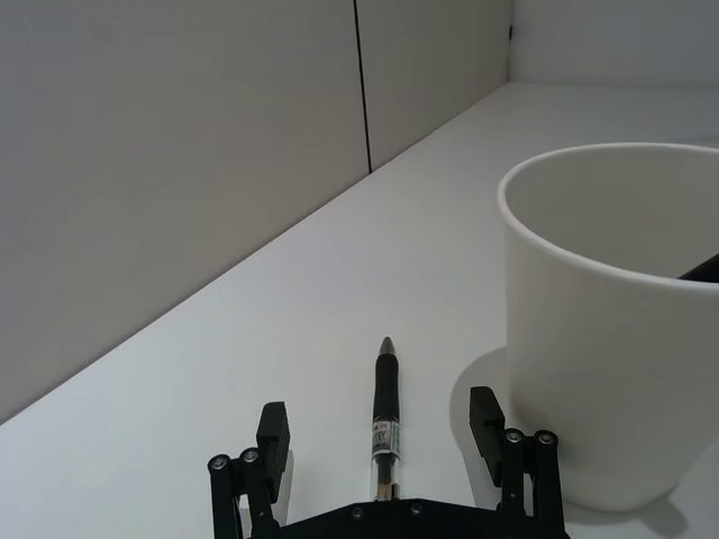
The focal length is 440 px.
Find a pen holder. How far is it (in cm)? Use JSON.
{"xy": [608, 349], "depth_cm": 10.7}
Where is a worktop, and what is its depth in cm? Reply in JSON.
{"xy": [337, 281], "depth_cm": 30.7}
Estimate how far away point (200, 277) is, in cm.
31.3
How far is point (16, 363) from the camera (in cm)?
22.6
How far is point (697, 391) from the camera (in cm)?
10.6
